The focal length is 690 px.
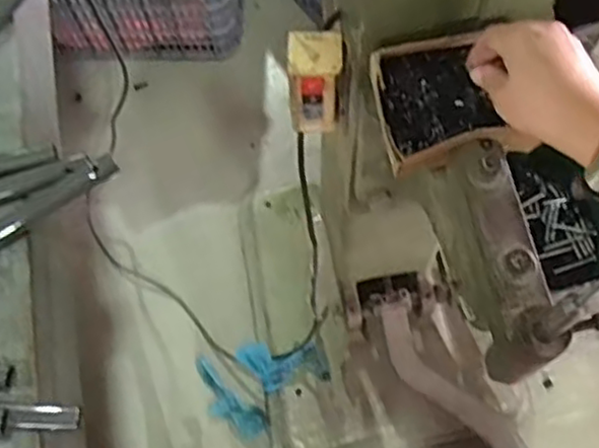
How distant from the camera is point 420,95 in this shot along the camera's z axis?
1.774 ft

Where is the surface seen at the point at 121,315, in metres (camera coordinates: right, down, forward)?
(-0.357, 0.183, 1.435)

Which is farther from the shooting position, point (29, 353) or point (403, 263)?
point (403, 263)

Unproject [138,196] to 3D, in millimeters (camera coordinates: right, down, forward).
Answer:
(-344, -62, 1510)

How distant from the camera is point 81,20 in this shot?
1576 millimetres

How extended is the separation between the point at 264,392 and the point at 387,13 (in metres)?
0.954

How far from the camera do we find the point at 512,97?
0.459 meters

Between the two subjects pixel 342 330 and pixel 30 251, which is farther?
pixel 342 330

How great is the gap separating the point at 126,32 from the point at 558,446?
4.191ft

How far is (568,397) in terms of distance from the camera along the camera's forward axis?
52.67 inches

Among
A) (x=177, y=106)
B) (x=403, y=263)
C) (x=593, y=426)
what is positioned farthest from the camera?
(x=177, y=106)

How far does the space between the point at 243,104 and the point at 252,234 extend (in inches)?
19.18

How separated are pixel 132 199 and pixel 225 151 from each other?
0.315 meters

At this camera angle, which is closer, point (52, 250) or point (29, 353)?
point (29, 353)

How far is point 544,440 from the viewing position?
128.9 cm

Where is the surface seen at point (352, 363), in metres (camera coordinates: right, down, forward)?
(0.098, 0.254, 1.272)

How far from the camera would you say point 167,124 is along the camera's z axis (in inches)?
67.50

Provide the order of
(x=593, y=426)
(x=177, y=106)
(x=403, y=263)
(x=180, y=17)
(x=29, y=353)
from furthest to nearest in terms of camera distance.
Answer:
(x=177, y=106)
(x=180, y=17)
(x=593, y=426)
(x=403, y=263)
(x=29, y=353)

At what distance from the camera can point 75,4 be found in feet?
5.020

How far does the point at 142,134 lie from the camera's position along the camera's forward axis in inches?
67.16

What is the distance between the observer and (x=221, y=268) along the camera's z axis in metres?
1.468

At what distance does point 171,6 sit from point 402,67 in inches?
43.23

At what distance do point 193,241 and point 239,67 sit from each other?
51.6 cm
